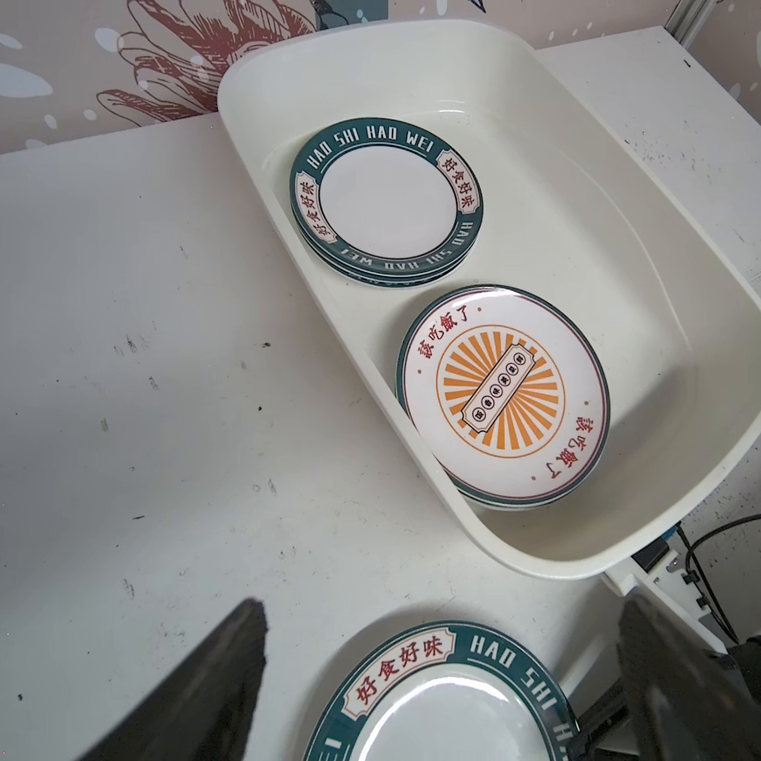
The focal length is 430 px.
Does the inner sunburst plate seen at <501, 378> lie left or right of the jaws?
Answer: right
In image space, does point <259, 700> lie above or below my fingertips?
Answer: below
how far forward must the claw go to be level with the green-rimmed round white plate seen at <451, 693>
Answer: 9.8 cm
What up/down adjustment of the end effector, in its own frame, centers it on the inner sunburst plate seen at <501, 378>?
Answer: 8.3 cm down
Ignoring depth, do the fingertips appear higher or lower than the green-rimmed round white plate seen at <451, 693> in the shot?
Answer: higher
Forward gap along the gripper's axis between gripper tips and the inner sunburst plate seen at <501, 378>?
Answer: 26.4 cm
